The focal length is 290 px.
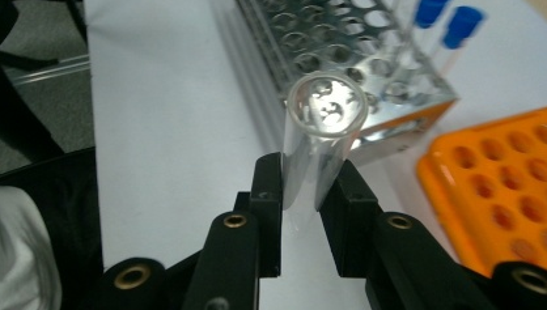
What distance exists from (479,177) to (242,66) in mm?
233

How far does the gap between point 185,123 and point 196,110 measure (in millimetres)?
18

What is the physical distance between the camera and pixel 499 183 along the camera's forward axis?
0.630ft

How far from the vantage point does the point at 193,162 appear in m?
0.257

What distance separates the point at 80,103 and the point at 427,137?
3.982 ft

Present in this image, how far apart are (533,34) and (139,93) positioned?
0.432m

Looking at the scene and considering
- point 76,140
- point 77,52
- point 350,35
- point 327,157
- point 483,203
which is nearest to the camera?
point 327,157

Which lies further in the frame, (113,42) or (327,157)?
(113,42)

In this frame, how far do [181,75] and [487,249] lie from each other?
0.298 m

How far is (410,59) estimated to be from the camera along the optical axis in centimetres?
20.7

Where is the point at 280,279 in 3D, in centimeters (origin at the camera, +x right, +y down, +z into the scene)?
(0.5, 9.4, 21.4)

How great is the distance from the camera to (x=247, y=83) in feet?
0.962

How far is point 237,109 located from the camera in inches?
11.03

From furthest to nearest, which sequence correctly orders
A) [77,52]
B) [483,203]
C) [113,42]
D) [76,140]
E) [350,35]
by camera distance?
1. [77,52]
2. [76,140]
3. [113,42]
4. [350,35]
5. [483,203]

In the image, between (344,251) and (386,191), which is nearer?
(344,251)

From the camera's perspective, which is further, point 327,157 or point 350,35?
point 350,35

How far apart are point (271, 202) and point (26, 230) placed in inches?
14.75

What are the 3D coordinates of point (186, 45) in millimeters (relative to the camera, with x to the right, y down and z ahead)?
(-97, -123, 317)

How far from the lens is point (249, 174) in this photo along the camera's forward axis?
0.250 m

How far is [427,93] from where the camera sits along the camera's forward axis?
19.5 centimetres

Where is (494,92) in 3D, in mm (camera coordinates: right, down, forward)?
(220, -63, 283)

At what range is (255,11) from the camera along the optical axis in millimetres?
239

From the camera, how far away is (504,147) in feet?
0.666
